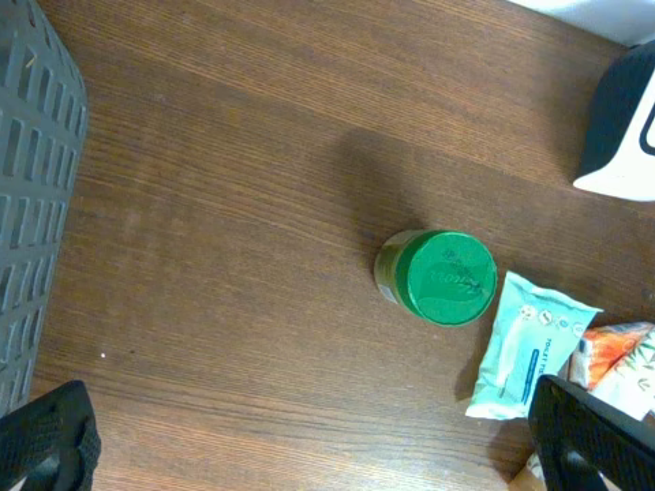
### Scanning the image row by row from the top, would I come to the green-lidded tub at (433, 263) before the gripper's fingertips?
Yes

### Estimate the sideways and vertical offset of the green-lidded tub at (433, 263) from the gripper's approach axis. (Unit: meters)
0.079m to the right and 0.069m down

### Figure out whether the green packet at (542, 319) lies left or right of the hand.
Right

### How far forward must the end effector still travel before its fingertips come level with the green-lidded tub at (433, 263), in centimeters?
19.1cm

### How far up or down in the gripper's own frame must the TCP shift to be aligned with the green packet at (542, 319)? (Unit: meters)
0.149m down

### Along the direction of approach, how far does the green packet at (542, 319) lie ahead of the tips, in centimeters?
23.9cm

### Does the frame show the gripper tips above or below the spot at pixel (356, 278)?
Below

